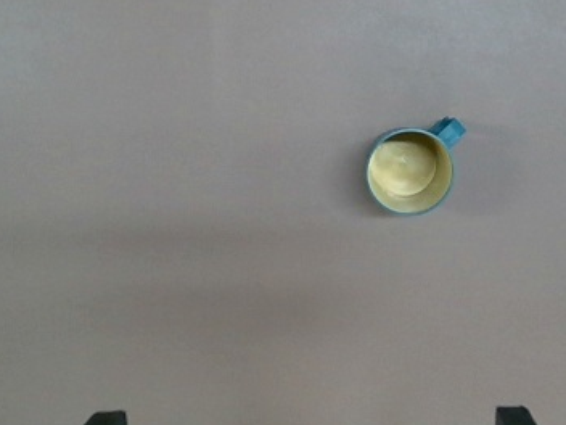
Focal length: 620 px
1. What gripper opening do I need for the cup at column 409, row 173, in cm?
8.9 cm
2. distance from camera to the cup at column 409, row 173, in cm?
65.8 cm
